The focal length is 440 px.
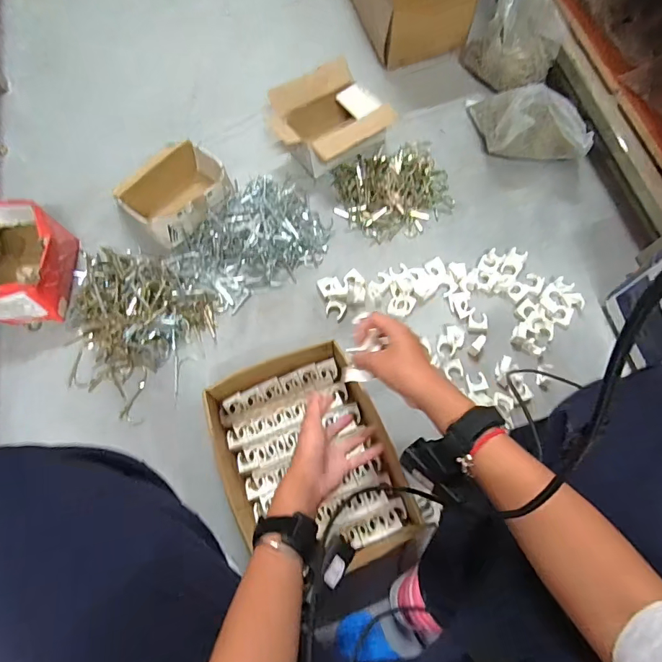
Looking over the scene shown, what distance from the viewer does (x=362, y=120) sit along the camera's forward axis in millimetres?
807

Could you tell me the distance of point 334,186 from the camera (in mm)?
877

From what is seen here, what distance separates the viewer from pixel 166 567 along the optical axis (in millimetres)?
426

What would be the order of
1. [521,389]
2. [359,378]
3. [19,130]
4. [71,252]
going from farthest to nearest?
[19,130] → [71,252] → [521,389] → [359,378]

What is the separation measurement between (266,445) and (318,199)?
1.597 ft

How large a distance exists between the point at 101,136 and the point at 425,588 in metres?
1.073

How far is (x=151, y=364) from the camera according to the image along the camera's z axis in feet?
2.511

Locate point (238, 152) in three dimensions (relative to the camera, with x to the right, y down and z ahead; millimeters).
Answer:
(-196, -378, 922)

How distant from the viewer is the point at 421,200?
85.5cm

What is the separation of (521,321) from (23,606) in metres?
0.762

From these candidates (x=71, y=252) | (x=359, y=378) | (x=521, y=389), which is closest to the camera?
(x=359, y=378)

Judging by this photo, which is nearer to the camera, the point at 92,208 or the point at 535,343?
the point at 535,343

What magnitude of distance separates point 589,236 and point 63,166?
1.089 m

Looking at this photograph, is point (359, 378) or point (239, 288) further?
point (239, 288)

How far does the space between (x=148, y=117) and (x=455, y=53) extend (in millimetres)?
718

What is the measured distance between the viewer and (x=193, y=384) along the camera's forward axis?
762 mm

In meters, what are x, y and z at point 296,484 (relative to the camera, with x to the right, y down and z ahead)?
(-0.036, 0.161, 0.455)

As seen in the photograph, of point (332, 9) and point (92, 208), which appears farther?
point (332, 9)

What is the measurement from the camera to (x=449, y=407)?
415mm

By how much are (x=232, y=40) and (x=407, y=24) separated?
42.8 centimetres

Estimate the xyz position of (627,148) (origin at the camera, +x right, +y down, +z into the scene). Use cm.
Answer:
(55.0, -33.8, 80.8)

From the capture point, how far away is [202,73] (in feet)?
3.349

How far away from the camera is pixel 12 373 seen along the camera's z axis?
76.3cm
